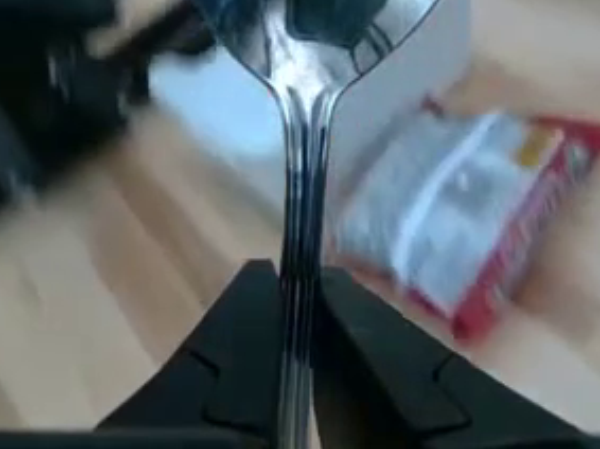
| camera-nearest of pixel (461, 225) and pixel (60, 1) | pixel (60, 1) |
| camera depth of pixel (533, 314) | 37.4 cm |
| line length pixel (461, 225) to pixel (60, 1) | 22.8 cm |
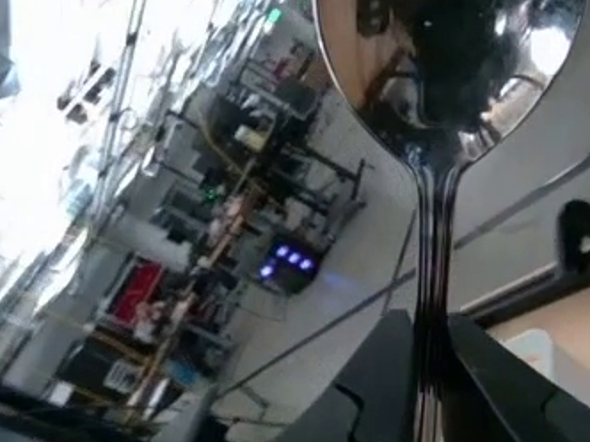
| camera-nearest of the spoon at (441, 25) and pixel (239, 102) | the spoon at (441, 25) |
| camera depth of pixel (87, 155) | 438.0 cm |
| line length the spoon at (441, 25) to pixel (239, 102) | 454.8 cm |
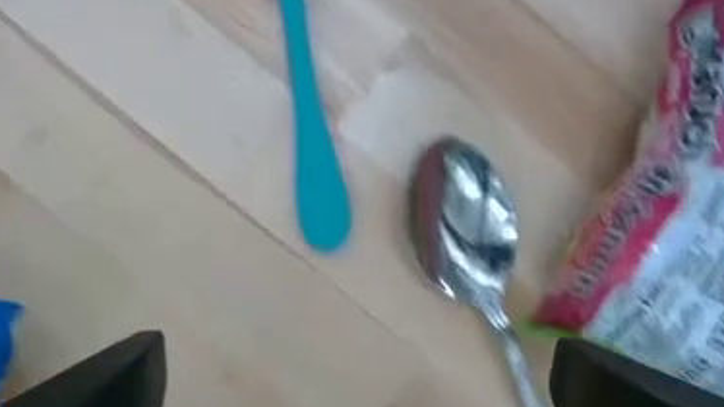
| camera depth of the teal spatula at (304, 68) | 22.6 cm |
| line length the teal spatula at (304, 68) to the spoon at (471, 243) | 8.4 cm |
